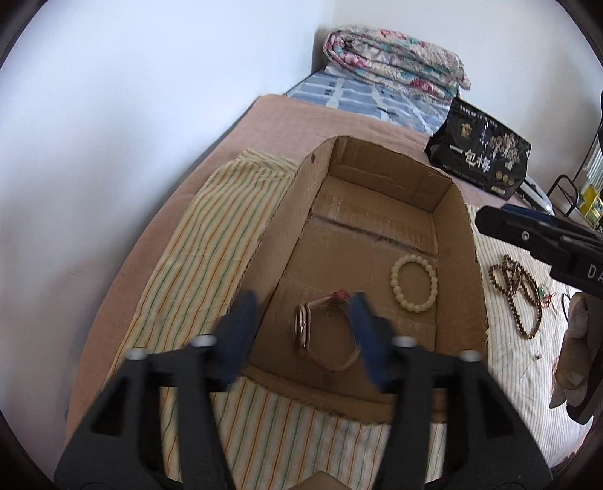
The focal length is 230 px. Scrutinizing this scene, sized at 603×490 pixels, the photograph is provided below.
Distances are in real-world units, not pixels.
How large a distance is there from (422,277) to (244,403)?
0.655ft

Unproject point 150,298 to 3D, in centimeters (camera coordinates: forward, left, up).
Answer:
(17.2, 13.7, -5.6)

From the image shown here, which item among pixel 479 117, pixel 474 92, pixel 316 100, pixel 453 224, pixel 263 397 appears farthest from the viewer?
pixel 474 92

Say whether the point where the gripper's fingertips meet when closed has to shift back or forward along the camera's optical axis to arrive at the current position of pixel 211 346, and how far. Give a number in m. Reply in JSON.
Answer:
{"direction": "back", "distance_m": 0.058}

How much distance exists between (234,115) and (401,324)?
438 mm

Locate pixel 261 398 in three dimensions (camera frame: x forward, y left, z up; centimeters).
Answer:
(13.9, 3.0, -11.9)

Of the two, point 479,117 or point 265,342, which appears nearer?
point 265,342

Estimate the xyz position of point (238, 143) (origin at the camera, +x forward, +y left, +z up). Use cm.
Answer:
(34.2, 10.3, 15.1)

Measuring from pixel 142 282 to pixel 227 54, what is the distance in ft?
1.191

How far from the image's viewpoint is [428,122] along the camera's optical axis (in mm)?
637

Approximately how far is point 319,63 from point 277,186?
1038 mm

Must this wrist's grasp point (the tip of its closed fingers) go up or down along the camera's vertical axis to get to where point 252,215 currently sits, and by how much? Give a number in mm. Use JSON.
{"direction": "up", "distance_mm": 58}

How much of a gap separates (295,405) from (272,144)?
35.0 cm

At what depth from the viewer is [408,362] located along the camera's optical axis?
6.3 centimetres

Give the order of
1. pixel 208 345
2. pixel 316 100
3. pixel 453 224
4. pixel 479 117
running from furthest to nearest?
pixel 316 100 > pixel 479 117 > pixel 453 224 > pixel 208 345

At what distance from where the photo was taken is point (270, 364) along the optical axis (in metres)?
0.150

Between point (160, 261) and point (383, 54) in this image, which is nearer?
point (160, 261)

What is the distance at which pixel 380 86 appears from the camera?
0.876 meters

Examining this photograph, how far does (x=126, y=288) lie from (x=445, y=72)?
1.302m

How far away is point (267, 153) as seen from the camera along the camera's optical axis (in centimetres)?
31.8

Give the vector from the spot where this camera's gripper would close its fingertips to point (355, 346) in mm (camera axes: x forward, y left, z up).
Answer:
(34, -42, -51)

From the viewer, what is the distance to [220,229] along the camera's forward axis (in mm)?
225

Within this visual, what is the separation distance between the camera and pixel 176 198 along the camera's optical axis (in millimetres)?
250

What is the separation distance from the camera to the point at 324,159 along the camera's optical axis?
258mm

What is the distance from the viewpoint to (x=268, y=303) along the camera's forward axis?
180 mm

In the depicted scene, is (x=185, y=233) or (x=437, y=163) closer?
(x=185, y=233)

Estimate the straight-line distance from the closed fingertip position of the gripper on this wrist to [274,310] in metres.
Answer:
0.057
